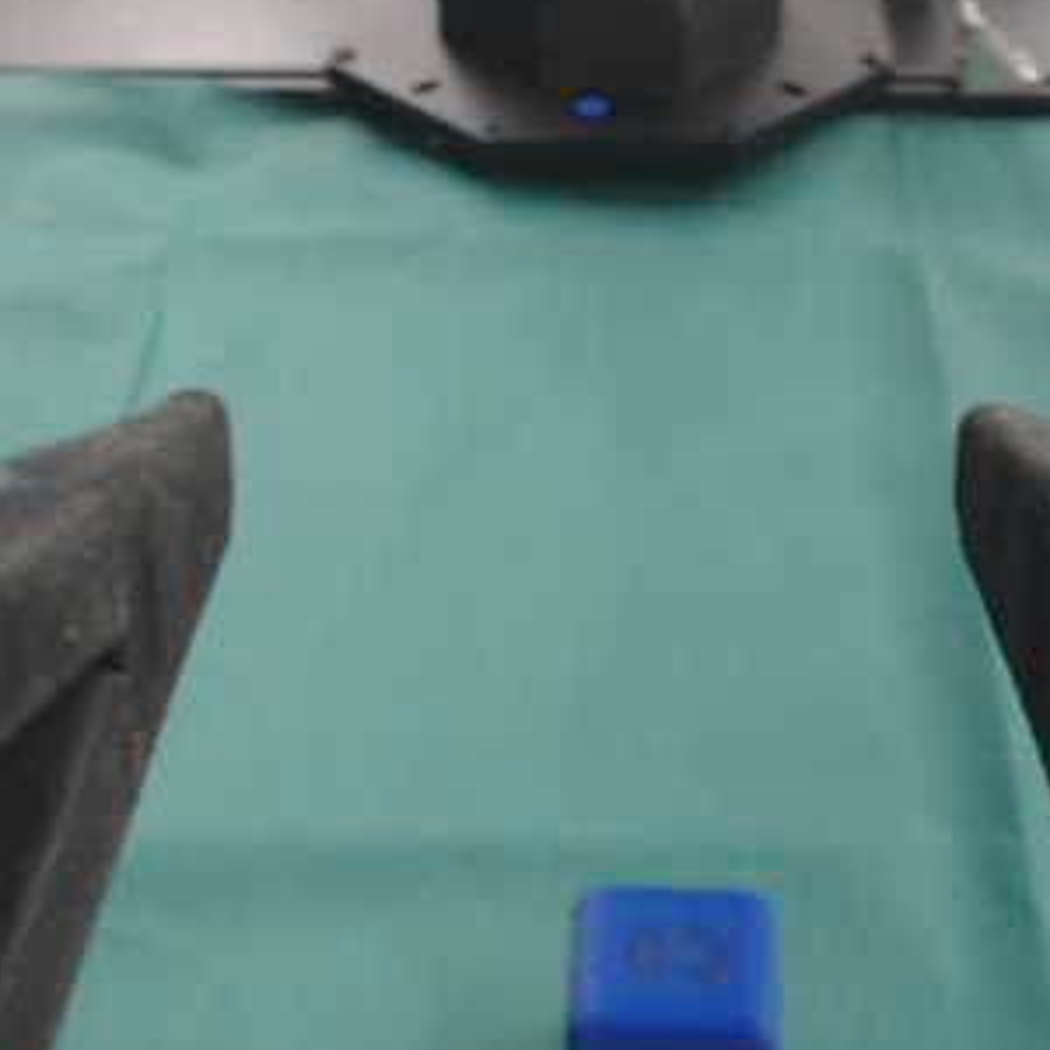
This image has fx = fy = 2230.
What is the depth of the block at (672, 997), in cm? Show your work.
Actual span ≈ 3.8 cm
Edge pixels: (568, 997), (778, 997)
Span in the image = 778 - 568 = 210 px
Distance = focal length * actual span / span in the image = 2230 * 3.8 / 210 = 40.4 cm
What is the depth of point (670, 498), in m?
0.59
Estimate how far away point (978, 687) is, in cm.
53.2
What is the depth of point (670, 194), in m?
0.72
